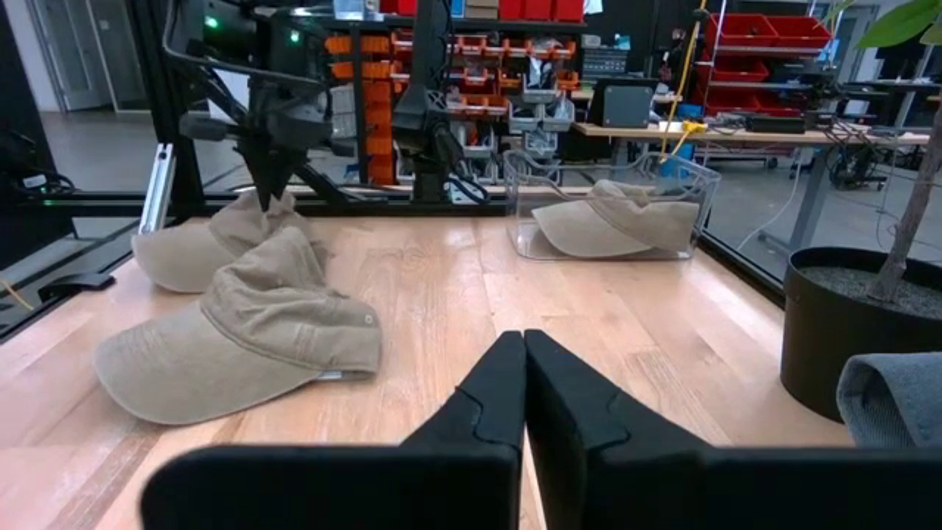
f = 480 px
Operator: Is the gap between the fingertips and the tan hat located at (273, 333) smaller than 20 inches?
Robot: yes
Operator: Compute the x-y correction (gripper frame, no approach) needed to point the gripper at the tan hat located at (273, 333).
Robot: 6.2 inches left, then 4.4 inches down
